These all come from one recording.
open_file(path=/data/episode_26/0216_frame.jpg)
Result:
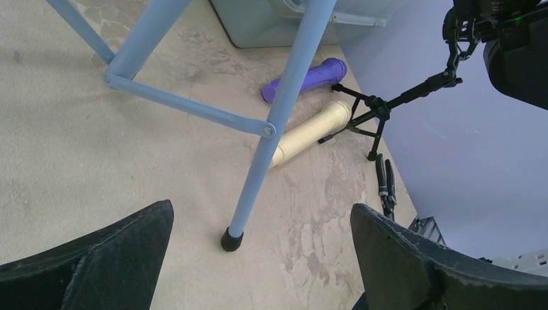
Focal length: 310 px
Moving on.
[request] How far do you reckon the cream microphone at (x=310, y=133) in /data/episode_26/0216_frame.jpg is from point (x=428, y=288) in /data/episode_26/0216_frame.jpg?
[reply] 371 mm
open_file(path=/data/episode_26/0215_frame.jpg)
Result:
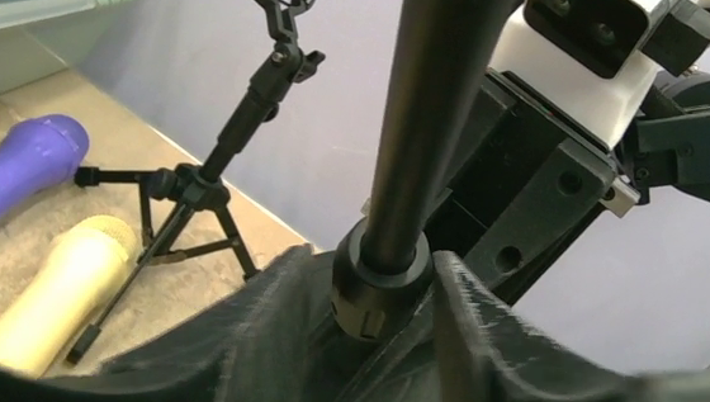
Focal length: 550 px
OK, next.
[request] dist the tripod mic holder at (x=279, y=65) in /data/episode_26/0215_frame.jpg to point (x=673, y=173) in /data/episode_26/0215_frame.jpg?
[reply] 226 mm
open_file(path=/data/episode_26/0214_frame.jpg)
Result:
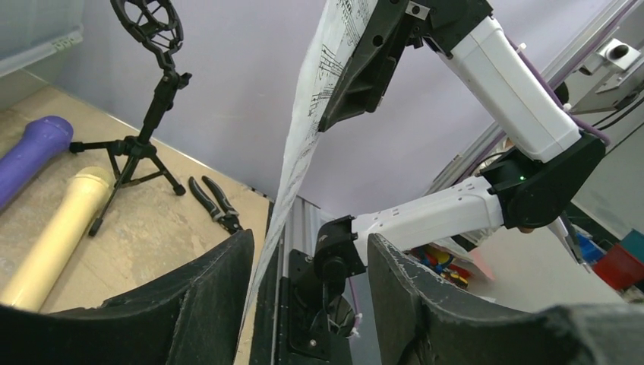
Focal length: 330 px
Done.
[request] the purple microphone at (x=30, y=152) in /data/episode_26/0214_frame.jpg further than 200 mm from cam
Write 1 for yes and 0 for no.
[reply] 1
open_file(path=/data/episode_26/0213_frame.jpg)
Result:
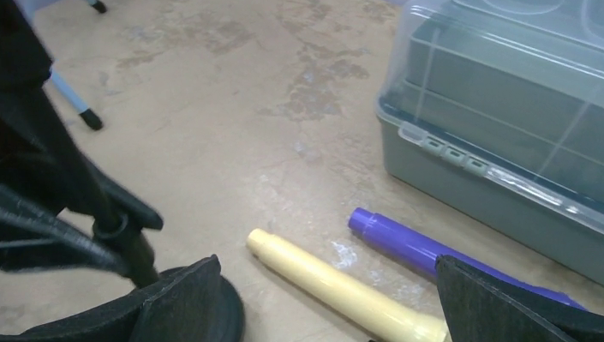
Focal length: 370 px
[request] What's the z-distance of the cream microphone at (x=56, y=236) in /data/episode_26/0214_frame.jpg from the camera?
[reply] 339 mm
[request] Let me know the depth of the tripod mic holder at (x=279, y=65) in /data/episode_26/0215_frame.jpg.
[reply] 333 mm
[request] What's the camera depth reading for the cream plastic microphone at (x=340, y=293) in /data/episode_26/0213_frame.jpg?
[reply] 334 mm
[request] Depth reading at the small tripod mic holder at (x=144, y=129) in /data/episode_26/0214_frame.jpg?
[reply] 425 mm
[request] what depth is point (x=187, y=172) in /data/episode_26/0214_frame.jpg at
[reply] 608 mm
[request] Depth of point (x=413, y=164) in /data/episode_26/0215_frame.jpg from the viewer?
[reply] 92 mm
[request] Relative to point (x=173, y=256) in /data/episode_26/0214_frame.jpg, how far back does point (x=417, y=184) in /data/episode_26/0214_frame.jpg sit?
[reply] 340 mm
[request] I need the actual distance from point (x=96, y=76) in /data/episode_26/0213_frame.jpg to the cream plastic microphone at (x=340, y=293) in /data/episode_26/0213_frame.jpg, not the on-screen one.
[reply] 516 mm
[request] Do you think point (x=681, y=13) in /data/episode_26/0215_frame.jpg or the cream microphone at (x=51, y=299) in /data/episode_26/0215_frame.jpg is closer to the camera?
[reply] point (x=681, y=13) in /data/episode_26/0215_frame.jpg
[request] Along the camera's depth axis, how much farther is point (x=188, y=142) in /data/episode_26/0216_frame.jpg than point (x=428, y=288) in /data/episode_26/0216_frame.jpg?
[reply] 247 mm
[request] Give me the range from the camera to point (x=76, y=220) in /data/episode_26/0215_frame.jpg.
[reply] 412 mm
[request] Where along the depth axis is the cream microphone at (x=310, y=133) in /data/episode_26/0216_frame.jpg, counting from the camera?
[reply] 438 mm
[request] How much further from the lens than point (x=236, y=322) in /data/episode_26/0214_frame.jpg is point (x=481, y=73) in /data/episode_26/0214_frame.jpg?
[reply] 223 mm
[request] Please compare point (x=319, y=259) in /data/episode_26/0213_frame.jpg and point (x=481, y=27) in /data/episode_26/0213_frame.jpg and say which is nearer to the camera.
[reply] point (x=481, y=27) in /data/episode_26/0213_frame.jpg
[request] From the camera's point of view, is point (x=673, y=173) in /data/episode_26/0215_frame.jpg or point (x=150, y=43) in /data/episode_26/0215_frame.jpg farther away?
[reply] point (x=150, y=43) in /data/episode_26/0215_frame.jpg
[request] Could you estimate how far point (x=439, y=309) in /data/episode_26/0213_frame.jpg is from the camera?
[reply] 341 mm
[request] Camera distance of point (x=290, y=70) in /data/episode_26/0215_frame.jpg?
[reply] 336 mm
